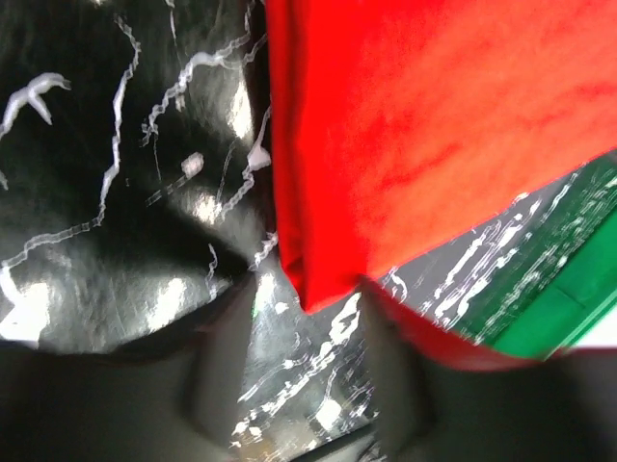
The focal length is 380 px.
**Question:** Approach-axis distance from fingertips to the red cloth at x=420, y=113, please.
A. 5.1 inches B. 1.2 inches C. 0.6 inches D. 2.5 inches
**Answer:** B

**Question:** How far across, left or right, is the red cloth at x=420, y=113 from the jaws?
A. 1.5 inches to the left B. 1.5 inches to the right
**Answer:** B

